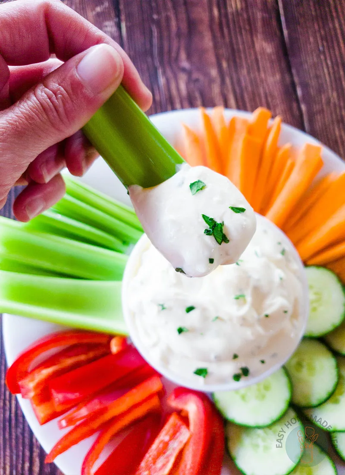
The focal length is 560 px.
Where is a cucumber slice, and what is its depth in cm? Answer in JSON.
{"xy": [256, 401], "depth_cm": 31.0}
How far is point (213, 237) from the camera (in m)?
0.24
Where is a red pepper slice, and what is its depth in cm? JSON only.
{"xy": [107, 415], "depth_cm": 30.7}
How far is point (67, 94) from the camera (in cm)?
24.1
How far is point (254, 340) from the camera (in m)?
0.29
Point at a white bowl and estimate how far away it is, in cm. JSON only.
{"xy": [203, 381], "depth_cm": 29.0}
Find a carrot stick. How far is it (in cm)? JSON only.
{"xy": [266, 164], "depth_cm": 34.6}
